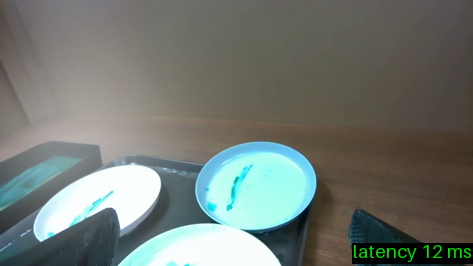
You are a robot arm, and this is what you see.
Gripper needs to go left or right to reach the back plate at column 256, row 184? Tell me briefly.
Should be right.

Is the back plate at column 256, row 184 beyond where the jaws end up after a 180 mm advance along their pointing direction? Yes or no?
Yes.

